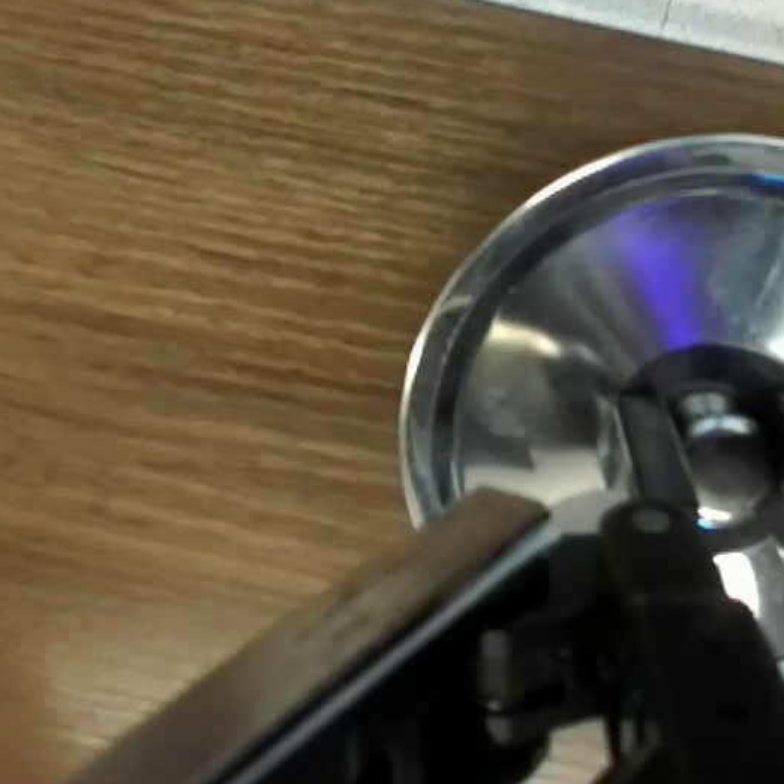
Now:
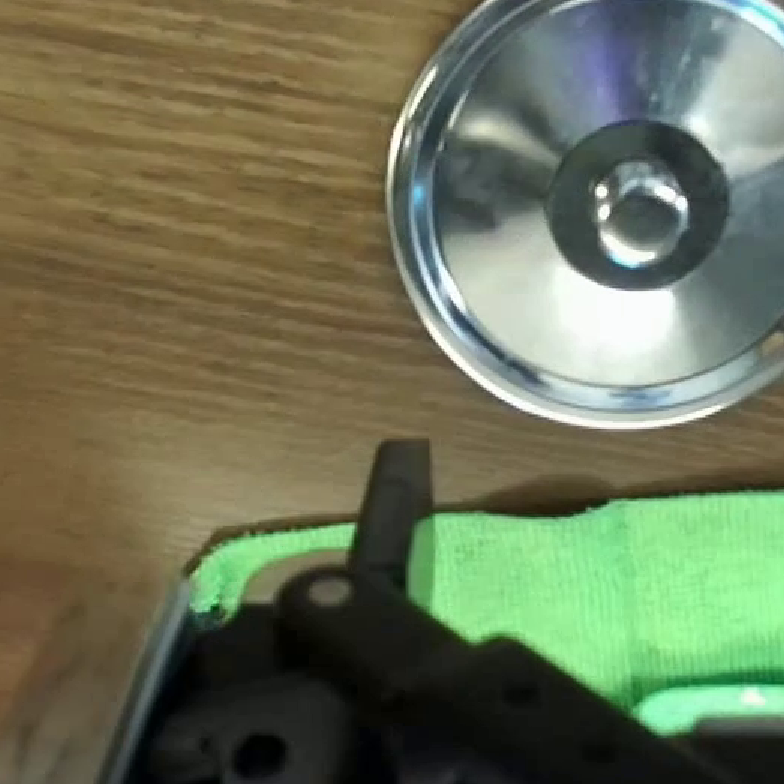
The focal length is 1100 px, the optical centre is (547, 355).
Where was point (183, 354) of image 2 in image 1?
[179, 659]
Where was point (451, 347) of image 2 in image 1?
hidden
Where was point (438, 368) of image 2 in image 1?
hidden
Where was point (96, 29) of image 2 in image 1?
[104, 310]
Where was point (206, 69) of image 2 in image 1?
[222, 355]
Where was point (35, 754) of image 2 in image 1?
on the gripper
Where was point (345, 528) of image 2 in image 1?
out of view
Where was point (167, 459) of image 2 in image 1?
hidden
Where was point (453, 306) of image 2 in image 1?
hidden
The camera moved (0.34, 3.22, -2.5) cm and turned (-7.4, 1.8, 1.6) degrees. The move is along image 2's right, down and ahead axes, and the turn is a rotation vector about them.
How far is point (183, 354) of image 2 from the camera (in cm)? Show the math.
Same point in image 1: (179, 659)
Lens distortion: small
Without the rotation = (179, 659) rotated by (7.4, -1.8, -1.6) degrees = (157, 523)
Disparity in y = 523 - 354 = 169 px
Pixels from centre = 523 - 355 = 168 px
Depth = (focal length · move down - pixels from centre · move ahead) / disparity = (1100 · 3.22 - 168 · (-2.5)) / 169 = (3542 - (-420)) / 169 = 3962 / 169 = 23.4 cm
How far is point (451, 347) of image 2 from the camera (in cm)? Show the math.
Same point in image 1: hidden, so can't triangulate
Depth by eye ≈ 23.0 cm
